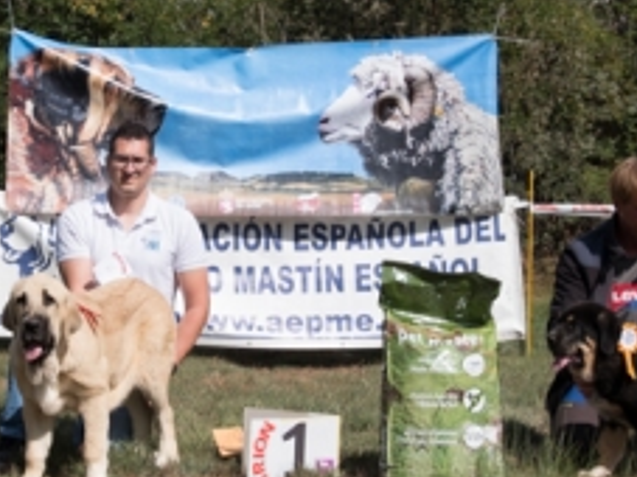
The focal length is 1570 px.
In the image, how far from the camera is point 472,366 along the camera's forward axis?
21.0 feet

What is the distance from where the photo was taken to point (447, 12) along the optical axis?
52.1 feet

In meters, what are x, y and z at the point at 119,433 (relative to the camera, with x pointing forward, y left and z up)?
(7.42, 0.95, -0.93)

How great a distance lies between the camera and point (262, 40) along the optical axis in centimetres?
1652

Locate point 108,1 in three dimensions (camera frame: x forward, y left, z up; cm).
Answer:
(1491, 201, 226)

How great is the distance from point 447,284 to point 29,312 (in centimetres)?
173

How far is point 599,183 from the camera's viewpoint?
633 inches

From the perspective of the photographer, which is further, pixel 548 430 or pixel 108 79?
pixel 108 79

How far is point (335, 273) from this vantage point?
1115 cm

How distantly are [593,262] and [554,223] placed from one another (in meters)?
8.46

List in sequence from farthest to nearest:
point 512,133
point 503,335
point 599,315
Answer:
point 512,133
point 503,335
point 599,315

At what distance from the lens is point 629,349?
6689 mm

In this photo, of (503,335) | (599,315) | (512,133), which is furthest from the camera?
(512,133)

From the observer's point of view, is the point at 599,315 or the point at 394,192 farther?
the point at 394,192

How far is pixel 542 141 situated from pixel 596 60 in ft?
4.69

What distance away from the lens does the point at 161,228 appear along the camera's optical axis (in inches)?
283

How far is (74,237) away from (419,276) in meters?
1.60

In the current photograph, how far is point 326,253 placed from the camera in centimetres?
1119

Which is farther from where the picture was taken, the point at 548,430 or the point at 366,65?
the point at 366,65

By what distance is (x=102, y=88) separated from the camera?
11.2 metres

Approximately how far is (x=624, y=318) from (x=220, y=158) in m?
4.70

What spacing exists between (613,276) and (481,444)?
1378 millimetres

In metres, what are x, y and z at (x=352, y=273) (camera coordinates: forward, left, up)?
(11.15, -0.23, -0.25)
